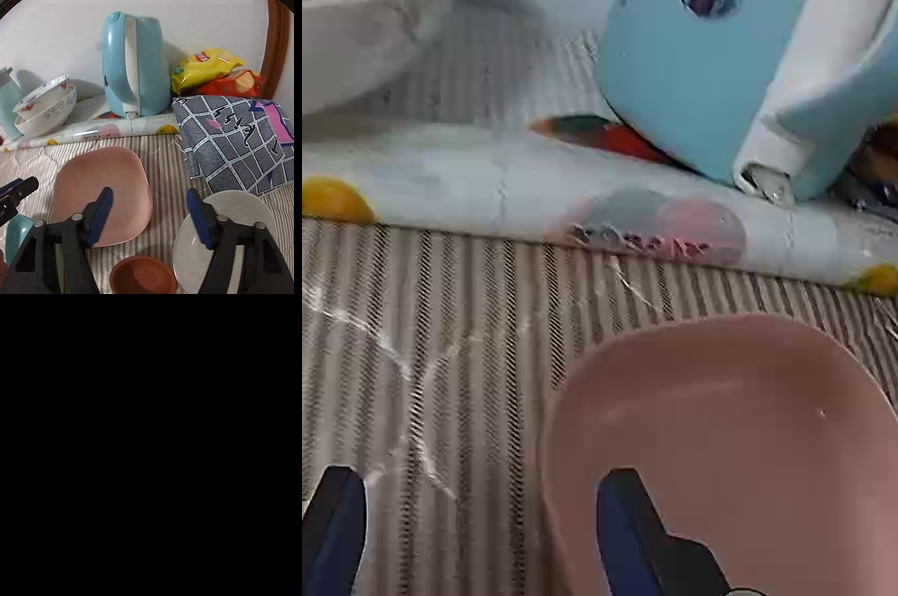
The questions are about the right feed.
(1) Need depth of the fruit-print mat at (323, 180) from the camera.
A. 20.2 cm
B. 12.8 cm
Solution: A. 20.2 cm
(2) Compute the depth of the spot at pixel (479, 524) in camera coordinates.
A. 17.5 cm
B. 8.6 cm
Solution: A. 17.5 cm
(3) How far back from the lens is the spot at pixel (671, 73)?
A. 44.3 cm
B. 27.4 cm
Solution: B. 27.4 cm
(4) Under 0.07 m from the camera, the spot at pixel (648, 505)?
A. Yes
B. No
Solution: B. No
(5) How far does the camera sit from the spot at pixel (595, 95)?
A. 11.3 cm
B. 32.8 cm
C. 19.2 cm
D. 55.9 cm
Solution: B. 32.8 cm
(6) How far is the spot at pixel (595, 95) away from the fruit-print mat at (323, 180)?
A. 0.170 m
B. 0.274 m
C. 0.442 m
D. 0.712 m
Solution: A. 0.170 m
